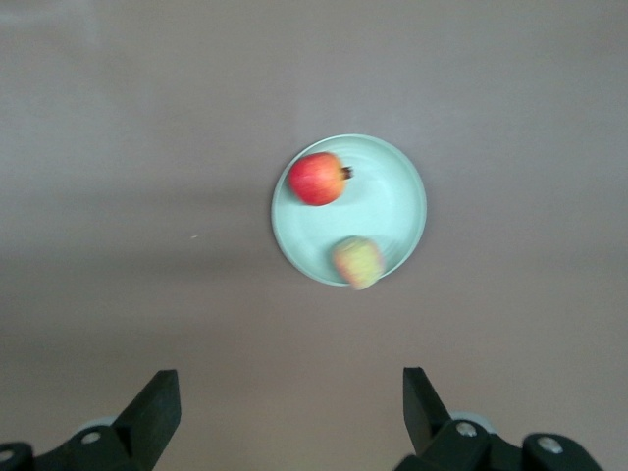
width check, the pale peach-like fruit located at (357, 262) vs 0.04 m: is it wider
Yes
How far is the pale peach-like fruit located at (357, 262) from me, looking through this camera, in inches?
21.2 in
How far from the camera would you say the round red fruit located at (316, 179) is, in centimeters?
52.2 cm
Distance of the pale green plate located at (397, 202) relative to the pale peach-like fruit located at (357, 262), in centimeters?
11.9 cm
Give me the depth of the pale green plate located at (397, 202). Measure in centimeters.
58.1 cm
